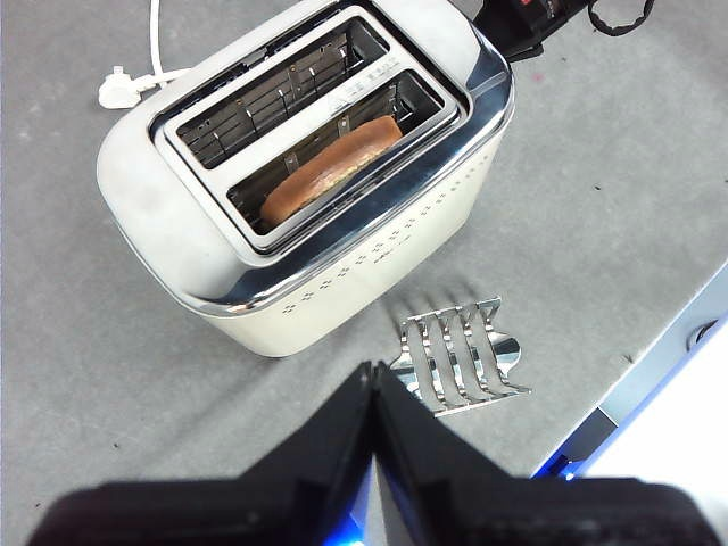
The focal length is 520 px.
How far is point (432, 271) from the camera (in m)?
0.47
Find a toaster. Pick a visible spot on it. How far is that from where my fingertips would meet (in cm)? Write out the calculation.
Where the fingertips would meet: pixel (376, 397), depth ≈ 12.3 cm
Toaster: pixel (341, 262), depth ≈ 29.8 cm
Forward = object depth − fingertip depth = 29.8 − 12.3 = 17.5 cm
Right of the fingertips ≈ -1.9 cm
Down from the fingertips ≈ -3.6 cm
Distance = √(forward² + right² + down²) = √(17.5² + (-1.9)² + (-3.6)²) = 18.0 cm
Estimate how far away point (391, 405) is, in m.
0.10
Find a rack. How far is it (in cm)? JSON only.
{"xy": [461, 352], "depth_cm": 44.6}
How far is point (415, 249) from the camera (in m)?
0.40
